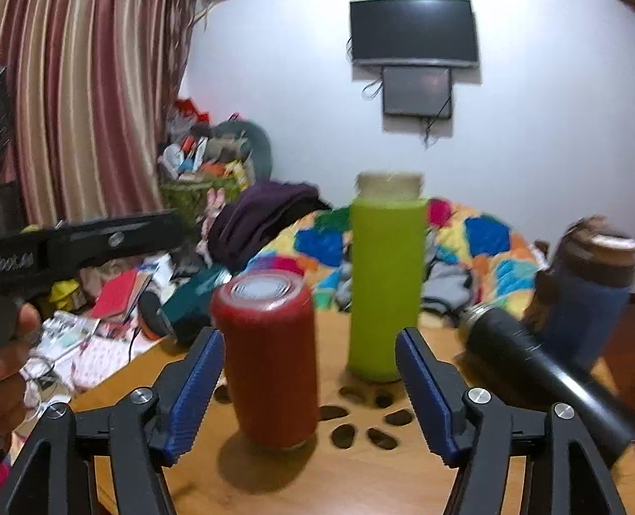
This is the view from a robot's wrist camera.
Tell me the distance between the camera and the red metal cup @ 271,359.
around 15.9 centimetres
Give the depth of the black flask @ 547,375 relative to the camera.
around 17.8 centimetres
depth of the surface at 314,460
around 19.3 centimetres
